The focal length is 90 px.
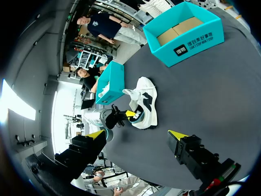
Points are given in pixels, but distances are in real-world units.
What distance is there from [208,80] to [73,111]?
4.508 meters

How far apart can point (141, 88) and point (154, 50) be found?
19.8 cm

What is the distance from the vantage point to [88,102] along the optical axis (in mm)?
1430

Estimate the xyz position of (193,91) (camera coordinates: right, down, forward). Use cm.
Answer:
(23.5, -3.9, 30.0)

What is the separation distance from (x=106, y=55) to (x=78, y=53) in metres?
1.192

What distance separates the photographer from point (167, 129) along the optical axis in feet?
1.198

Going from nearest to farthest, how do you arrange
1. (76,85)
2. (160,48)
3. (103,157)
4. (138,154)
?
1. (160,48)
2. (138,154)
3. (103,157)
4. (76,85)

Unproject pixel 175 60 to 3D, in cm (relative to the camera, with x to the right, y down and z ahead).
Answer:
(18.2, -19.2, 34.8)

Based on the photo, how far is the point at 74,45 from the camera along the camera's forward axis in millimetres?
2027

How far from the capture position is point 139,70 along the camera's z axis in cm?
58.9

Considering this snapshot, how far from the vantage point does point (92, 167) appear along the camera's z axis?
158.3 centimetres

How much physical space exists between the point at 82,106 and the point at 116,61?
2245 millimetres

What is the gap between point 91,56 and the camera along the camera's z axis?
3001mm

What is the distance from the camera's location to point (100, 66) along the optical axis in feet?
11.768

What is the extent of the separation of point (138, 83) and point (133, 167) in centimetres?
57.8

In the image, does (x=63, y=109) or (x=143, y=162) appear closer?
(x=143, y=162)

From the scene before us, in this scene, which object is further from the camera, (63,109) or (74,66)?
(63,109)

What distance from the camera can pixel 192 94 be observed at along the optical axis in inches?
11.98

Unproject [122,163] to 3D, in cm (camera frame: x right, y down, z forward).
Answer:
(-11.9, 53.7, 58.2)

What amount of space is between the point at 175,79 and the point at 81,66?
4271mm

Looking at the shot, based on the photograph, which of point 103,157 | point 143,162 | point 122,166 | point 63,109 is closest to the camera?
point 143,162

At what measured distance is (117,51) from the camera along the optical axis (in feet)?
10.133
